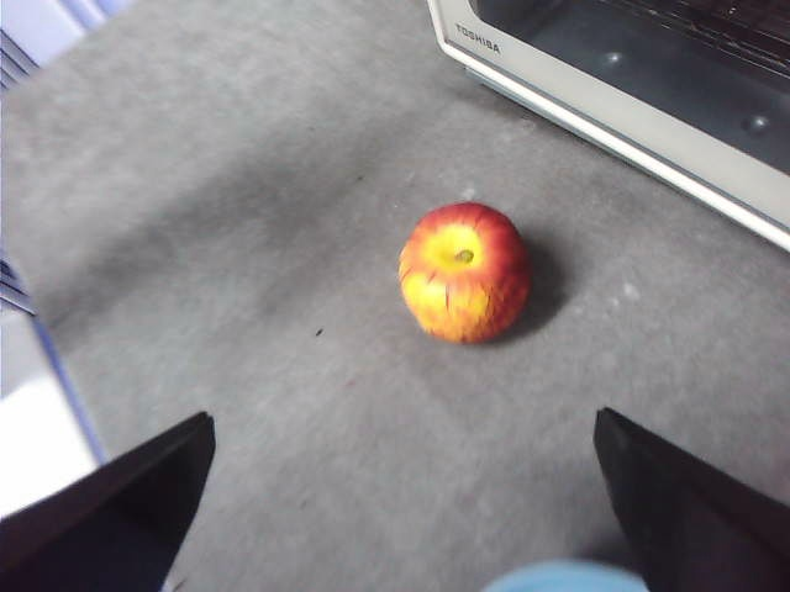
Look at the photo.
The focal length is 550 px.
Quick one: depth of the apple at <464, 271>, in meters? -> That's 0.280 m.
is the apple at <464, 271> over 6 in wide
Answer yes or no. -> No
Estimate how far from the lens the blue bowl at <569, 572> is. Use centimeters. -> Roughly 21.3 cm.
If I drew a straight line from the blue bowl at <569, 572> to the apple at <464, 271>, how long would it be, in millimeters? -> Just about 139 mm.
